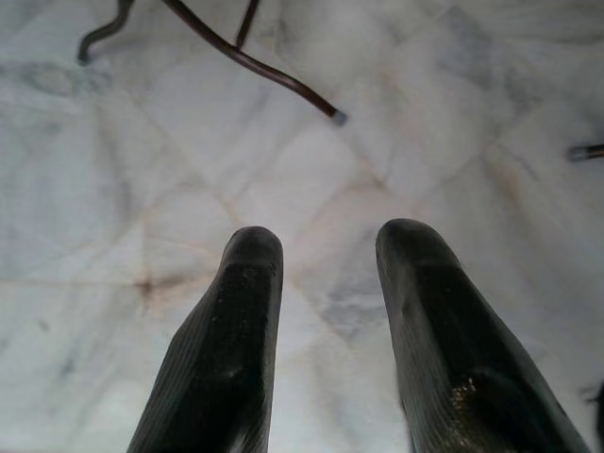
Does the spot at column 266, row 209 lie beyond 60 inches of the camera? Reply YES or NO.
NO
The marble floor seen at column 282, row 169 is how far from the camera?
around 30.4 inches
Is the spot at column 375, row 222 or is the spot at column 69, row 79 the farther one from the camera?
the spot at column 69, row 79
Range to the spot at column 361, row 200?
around 28.8 inches
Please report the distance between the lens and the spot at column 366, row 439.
around 24.9 inches
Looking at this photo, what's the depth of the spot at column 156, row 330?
around 28.7 inches
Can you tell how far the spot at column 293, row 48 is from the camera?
around 32.9 inches
